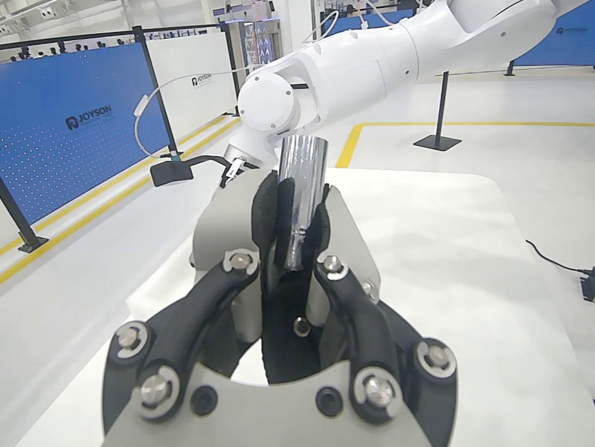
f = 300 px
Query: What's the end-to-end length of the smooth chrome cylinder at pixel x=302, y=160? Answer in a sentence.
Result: I'd say 55 millimetres.
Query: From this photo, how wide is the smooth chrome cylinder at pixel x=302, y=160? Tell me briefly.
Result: Approximately 16 millimetres.
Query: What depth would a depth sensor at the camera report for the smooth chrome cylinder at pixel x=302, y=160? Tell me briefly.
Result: About 121 millimetres.
